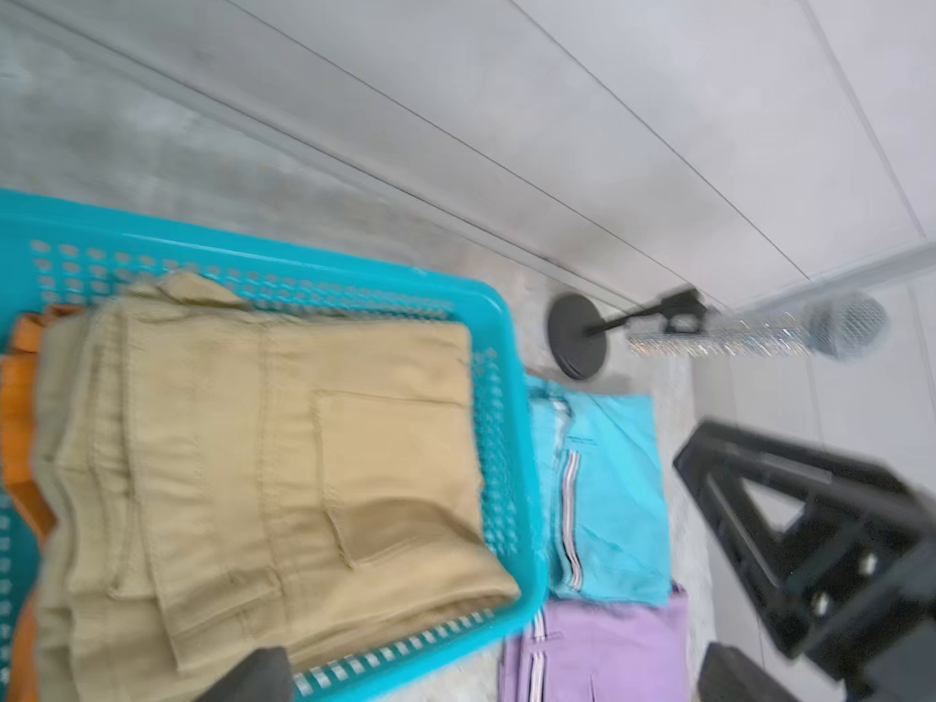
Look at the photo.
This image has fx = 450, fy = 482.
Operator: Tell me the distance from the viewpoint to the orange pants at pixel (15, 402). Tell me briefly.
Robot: The depth is 9.5 inches.
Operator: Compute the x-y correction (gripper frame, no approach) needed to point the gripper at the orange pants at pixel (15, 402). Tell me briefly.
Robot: Shift 10.3 inches to the left and 1.0 inches down.
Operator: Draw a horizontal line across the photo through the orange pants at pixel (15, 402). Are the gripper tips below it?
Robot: Yes.
